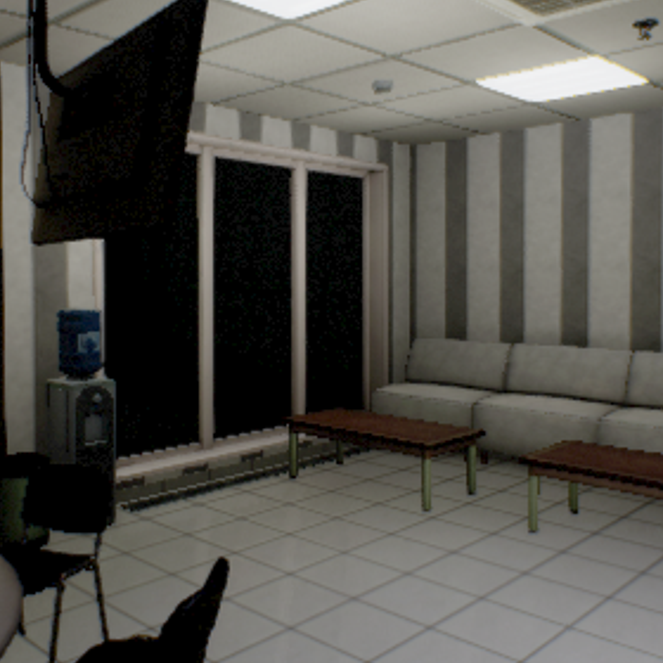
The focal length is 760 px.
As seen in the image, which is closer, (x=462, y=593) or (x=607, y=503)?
(x=462, y=593)

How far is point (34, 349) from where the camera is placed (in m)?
5.40

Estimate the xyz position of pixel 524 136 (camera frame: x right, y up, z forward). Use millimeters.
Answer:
(1947, 2009, 7779)

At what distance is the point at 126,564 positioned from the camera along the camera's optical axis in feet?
15.5

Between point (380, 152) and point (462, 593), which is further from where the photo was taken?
point (380, 152)

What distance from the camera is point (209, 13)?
420 centimetres

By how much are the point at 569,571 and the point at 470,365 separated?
3503 millimetres

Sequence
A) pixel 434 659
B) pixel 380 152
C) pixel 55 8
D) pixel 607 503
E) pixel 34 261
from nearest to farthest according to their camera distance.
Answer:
pixel 434 659 < pixel 55 8 < pixel 34 261 < pixel 607 503 < pixel 380 152

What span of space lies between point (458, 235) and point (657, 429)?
9.93 ft

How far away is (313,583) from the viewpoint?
177 inches

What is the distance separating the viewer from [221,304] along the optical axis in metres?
6.94

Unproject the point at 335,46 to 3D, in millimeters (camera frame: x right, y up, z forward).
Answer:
(13, 1867, 4868)

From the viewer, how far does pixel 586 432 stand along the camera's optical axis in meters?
6.68

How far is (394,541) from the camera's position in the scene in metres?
5.23

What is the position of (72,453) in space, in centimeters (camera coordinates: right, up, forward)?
(-181, -83, 518)

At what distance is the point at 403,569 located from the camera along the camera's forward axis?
186 inches

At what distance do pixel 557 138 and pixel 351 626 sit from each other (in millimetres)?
5395

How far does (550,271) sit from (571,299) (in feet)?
1.17

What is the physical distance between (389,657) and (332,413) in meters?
3.53

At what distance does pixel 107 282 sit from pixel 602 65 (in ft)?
13.4

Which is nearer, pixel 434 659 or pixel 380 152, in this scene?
pixel 434 659

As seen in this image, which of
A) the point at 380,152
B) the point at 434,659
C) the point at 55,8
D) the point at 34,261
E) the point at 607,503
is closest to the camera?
the point at 434,659

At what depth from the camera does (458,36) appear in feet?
15.5
